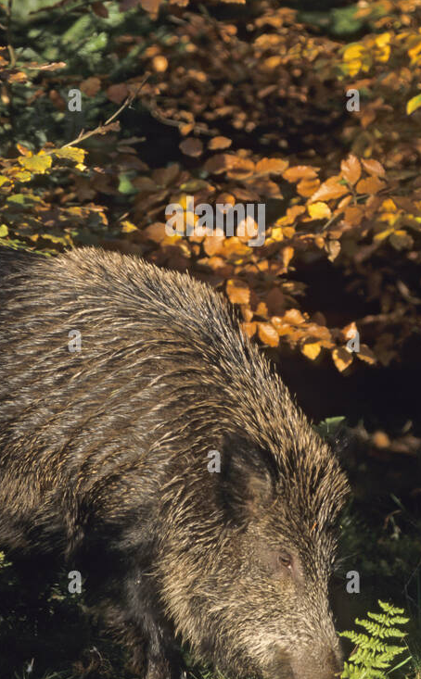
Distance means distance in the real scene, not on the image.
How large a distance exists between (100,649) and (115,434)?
97 cm

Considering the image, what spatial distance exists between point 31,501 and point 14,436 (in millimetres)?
249

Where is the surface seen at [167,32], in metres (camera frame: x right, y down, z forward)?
(-0.25, -1.77, 7.58)

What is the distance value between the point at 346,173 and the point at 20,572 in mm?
2139

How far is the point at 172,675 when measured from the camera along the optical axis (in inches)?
189

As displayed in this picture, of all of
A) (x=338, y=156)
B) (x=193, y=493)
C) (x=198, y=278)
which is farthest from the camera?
(x=338, y=156)

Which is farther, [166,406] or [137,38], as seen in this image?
[137,38]

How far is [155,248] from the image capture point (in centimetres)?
603

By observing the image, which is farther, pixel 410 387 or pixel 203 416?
pixel 410 387

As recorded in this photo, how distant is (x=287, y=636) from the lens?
4587mm

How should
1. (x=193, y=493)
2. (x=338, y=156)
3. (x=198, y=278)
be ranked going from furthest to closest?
1. (x=338, y=156)
2. (x=198, y=278)
3. (x=193, y=493)

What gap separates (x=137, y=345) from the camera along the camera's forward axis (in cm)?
501

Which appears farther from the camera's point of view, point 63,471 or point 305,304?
point 305,304

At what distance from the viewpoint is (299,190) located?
569 cm

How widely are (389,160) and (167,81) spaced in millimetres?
1577

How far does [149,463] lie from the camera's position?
478 cm

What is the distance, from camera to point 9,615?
5.60 m

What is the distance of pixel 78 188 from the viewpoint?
5.82m

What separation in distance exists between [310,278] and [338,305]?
0.78 feet

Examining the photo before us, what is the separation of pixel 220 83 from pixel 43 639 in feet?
12.9

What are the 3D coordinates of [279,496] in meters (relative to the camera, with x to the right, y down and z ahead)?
(0.24, 0.55, 4.68)

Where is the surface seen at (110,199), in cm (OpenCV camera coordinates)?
(-56, -78, 739)

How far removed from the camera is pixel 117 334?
5.04 metres
